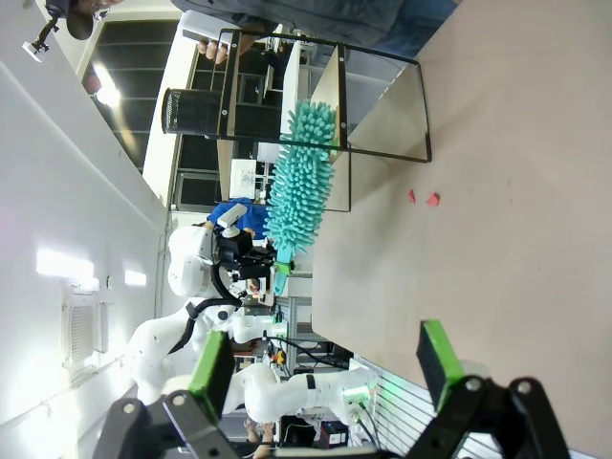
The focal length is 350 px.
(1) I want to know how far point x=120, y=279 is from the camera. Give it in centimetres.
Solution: 351.2 centimetres
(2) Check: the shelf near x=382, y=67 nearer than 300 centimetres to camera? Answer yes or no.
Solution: Yes
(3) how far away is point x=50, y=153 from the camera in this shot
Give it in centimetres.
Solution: 195.3 centimetres
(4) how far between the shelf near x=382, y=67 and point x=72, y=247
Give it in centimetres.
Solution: 280.1 centimetres
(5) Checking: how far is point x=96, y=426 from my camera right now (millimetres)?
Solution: 2560 millimetres
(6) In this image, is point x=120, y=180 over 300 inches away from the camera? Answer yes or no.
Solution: No
